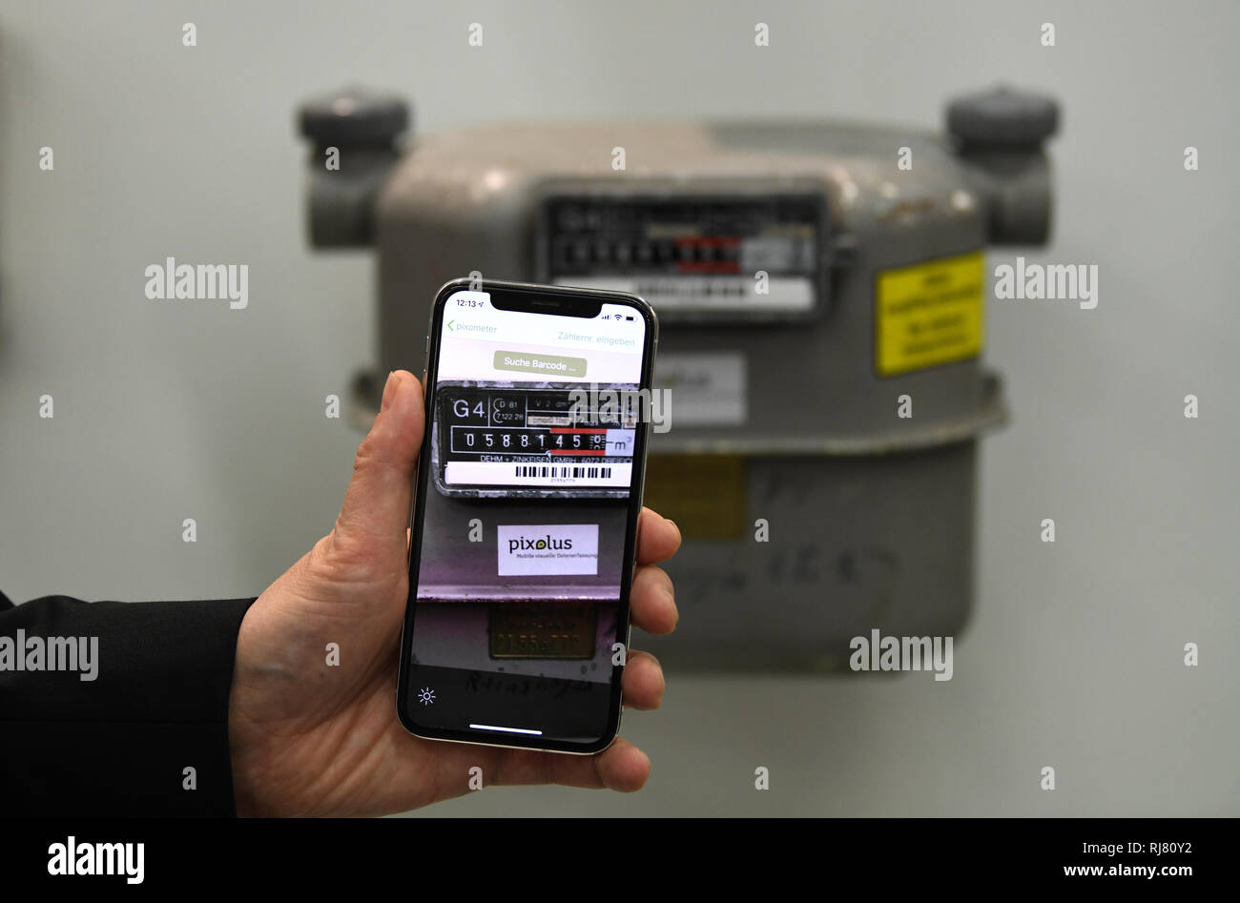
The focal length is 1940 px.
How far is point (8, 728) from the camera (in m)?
0.57
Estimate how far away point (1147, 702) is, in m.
1.07
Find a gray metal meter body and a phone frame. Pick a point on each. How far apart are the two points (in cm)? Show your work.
Gray metal meter body: at (748, 331), depth ~ 82.7 cm
Phone frame: at (425, 486), depth ~ 58.3 cm
Difference in the image plane ~ 12.9 cm
Depth difference = 82.7 - 58.3 = 24.4 cm
Distance = sqrt(difference in the image plane**2 + depth difference**2) = sqrt(12.9**2 + 24.4**2) = 27.6 cm
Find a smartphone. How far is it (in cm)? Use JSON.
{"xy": [527, 514], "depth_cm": 58.8}
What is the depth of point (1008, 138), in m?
0.87
